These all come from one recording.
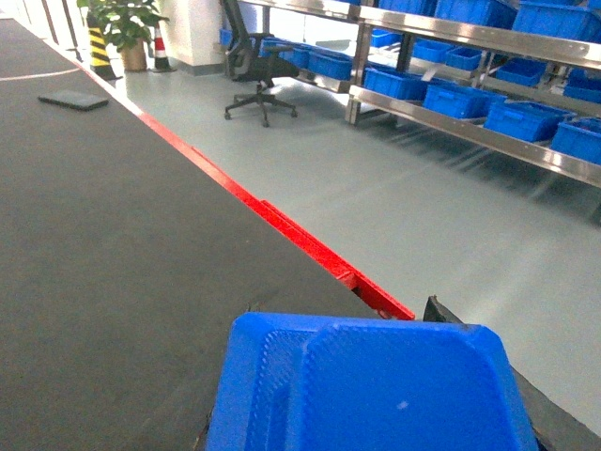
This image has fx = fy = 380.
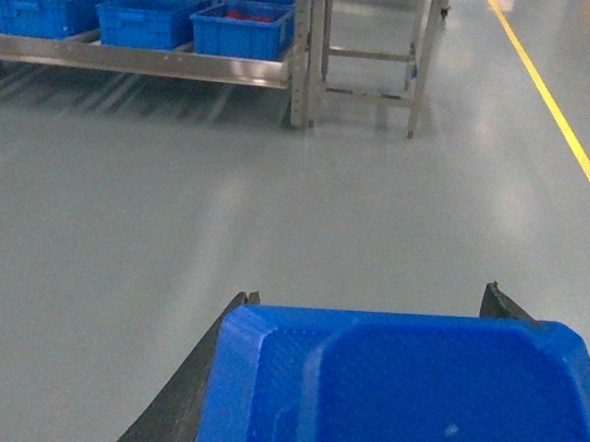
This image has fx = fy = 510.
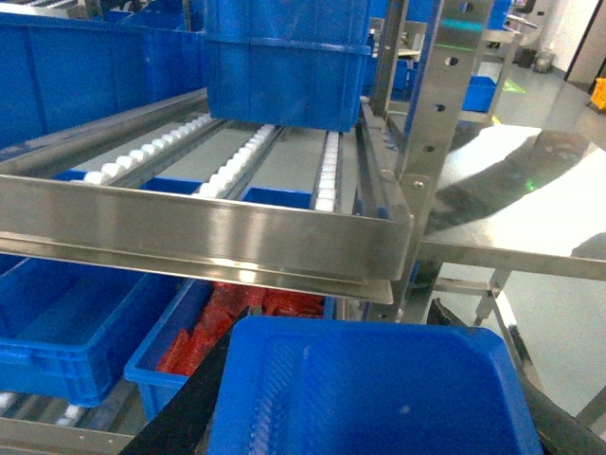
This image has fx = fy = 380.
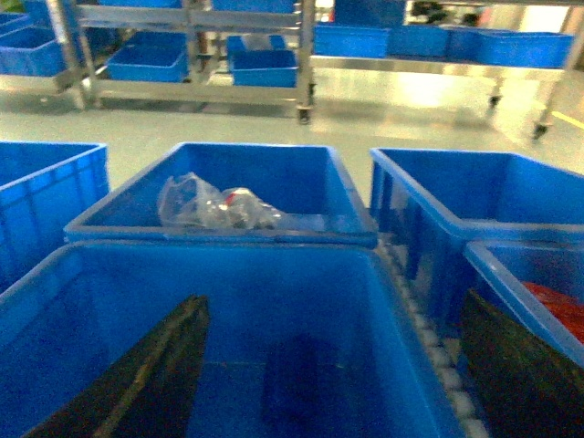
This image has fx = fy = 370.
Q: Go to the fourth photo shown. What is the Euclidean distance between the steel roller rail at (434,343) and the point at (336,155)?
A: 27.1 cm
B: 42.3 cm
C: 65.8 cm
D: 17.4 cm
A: B
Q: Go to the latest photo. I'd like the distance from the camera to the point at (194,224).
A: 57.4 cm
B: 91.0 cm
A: A
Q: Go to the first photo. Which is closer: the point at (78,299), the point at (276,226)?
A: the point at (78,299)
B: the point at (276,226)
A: A
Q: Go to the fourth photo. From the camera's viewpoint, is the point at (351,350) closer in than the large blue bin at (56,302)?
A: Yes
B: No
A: B
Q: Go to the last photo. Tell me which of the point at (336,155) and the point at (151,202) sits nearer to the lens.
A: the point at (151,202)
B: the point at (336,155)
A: A
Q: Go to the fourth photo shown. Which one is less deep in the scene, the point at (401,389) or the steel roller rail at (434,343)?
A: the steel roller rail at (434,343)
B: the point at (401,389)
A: B
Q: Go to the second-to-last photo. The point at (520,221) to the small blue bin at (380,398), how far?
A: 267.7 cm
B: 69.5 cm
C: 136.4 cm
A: B
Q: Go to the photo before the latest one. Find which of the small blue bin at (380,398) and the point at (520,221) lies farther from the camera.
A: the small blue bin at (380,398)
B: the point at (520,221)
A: B
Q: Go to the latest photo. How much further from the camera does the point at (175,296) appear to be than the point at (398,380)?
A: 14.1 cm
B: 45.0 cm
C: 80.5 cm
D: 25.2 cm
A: A
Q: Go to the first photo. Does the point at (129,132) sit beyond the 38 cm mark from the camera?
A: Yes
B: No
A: A
